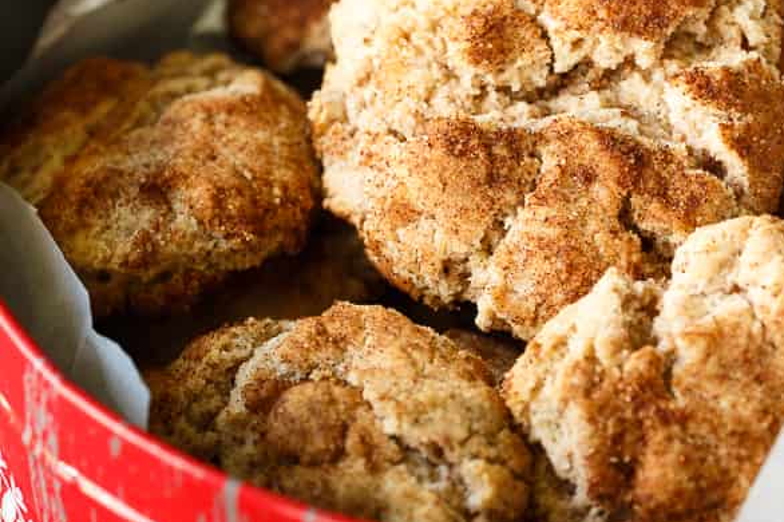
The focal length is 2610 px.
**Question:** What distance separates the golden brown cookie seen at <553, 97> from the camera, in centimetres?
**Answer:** Approximately 39.5 centimetres.

